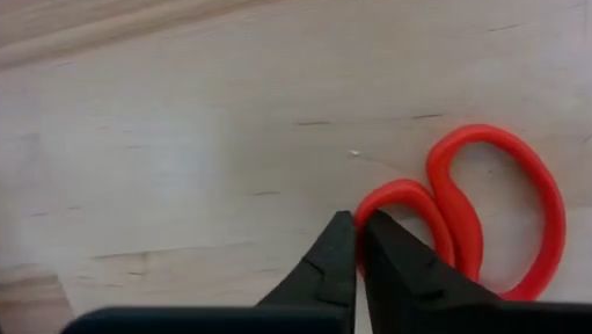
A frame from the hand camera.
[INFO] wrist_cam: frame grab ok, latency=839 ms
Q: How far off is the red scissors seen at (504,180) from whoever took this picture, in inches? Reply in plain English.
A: 3.4 inches.
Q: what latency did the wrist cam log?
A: The wrist cam logged a latency of 839 ms.
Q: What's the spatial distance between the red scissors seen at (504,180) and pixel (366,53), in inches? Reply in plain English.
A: approx 1.8 inches
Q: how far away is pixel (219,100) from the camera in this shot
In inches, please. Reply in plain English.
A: The depth is 3.7 inches.
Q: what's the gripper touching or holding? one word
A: Scissors
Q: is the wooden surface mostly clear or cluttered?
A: Mostly clear
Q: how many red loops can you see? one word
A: Two
